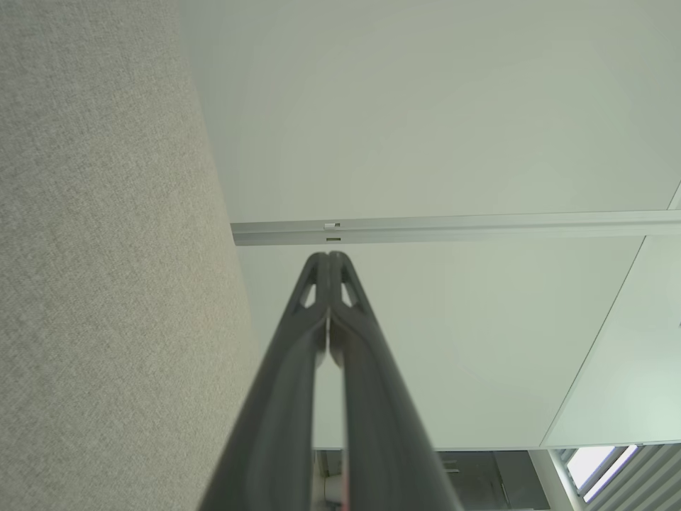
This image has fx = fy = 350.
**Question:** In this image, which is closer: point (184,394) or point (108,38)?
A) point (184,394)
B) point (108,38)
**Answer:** B) point (108,38)

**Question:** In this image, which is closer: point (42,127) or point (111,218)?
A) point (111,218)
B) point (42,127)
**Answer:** B) point (42,127)

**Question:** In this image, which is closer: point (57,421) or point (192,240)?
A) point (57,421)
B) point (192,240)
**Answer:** A) point (57,421)

